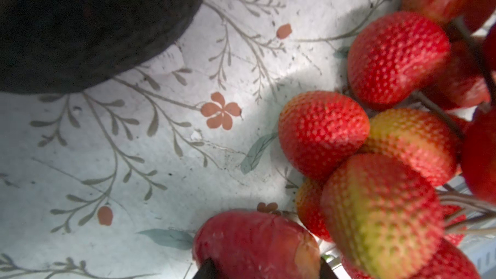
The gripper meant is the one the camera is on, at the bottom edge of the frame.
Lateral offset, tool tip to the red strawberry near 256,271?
0.2 cm left.

